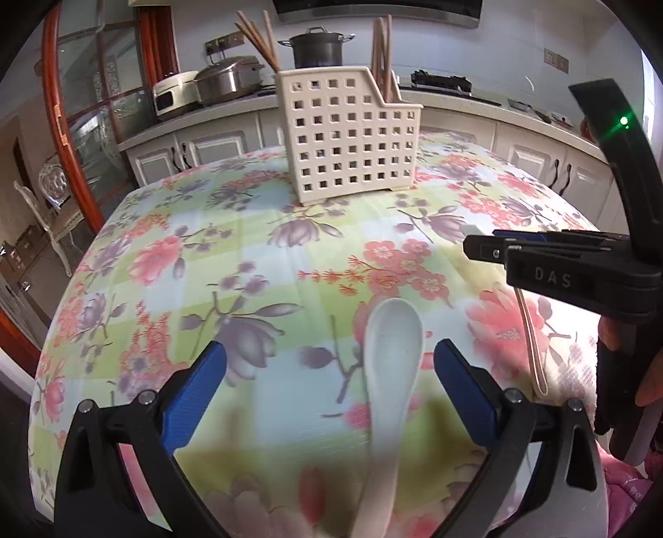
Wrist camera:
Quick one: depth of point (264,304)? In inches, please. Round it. 7 in
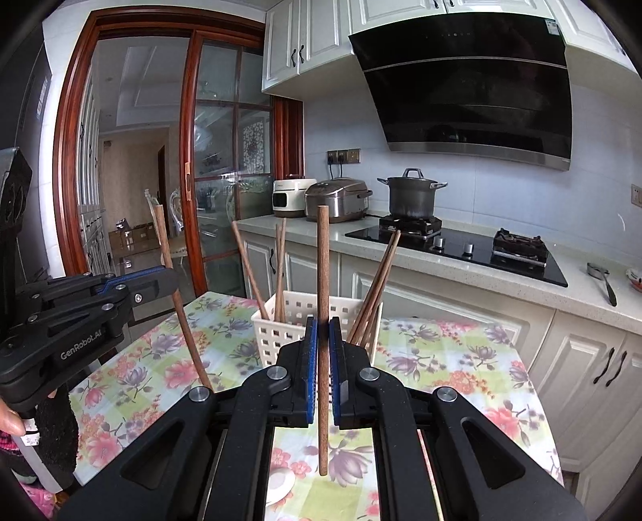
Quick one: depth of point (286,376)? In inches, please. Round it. 3 in
